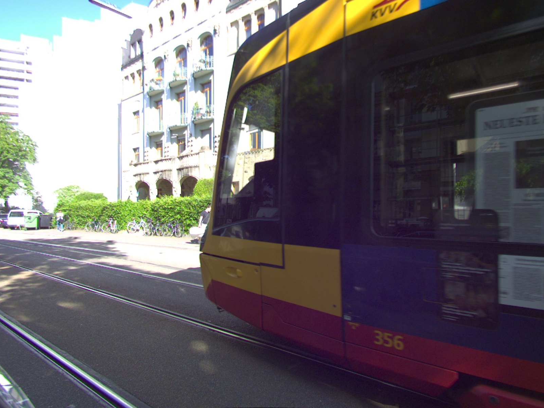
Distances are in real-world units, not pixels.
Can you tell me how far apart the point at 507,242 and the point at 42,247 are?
17745 mm

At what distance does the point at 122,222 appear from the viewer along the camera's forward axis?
70.2 ft

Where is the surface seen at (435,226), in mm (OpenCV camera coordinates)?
(1041, 137, 2187)

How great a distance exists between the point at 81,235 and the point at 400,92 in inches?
955

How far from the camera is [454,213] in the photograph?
208 centimetres

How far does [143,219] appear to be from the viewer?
74.4 feet

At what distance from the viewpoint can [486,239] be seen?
1930 millimetres

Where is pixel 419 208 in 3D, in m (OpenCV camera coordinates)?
(0.97, 0.03, 2.25)

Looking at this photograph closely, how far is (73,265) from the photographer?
31.0ft

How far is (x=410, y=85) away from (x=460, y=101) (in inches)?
13.5

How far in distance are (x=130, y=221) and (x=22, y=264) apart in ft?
40.6

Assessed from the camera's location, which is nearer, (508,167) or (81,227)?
(508,167)

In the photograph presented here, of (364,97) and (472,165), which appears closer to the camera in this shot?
(472,165)

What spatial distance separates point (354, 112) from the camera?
2585 mm

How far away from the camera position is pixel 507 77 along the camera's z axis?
1984mm

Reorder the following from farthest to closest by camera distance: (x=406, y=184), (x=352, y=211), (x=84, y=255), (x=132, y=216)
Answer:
(x=132, y=216), (x=84, y=255), (x=352, y=211), (x=406, y=184)

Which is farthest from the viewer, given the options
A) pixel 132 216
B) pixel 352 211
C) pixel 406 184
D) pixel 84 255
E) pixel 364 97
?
pixel 132 216

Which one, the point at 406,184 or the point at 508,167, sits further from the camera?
the point at 406,184

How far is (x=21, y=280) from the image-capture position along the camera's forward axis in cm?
723

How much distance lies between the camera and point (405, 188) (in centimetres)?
230

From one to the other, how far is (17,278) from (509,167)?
909 centimetres

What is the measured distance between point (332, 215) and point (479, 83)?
1286 mm

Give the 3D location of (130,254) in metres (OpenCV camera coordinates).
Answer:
(-5.14, 1.76, 12.16)
